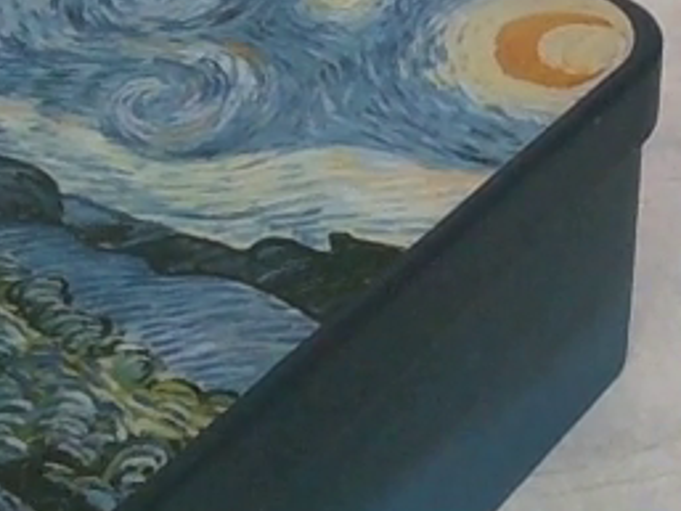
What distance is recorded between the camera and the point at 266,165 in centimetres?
14.8

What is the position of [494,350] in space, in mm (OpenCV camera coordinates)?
(23, 14, 156)

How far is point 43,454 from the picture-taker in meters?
0.118

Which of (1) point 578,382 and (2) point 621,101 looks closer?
(2) point 621,101

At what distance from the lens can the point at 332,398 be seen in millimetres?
128

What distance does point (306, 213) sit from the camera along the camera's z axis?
0.140 m

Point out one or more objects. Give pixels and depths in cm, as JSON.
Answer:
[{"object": "tin", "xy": [160, 250], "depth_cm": 13.9}]

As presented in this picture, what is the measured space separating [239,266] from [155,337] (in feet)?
0.047

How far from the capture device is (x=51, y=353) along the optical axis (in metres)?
0.129

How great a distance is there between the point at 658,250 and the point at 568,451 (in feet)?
0.197

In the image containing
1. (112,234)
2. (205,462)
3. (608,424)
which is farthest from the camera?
(608,424)

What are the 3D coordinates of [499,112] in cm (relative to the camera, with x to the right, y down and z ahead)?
(2.3, -2.0, 14.9)

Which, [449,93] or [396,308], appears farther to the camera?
[449,93]

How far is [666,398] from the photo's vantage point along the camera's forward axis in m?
0.199

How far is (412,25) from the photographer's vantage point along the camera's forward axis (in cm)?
16.8

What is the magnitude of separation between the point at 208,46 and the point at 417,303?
0.203ft

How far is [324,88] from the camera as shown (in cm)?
15.9

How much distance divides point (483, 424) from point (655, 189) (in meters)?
0.105
